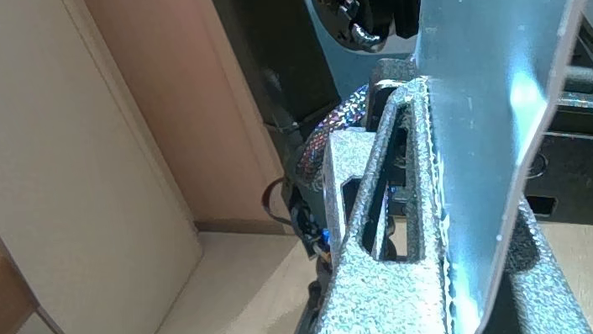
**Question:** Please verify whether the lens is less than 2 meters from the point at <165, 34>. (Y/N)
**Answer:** Y

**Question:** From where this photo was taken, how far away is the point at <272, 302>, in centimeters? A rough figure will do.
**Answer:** 108

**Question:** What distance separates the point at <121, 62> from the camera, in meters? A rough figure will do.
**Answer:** 1.05

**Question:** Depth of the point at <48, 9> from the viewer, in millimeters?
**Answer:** 932

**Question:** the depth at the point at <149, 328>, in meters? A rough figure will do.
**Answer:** 1.13

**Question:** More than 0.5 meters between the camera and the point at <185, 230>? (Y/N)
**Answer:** Y

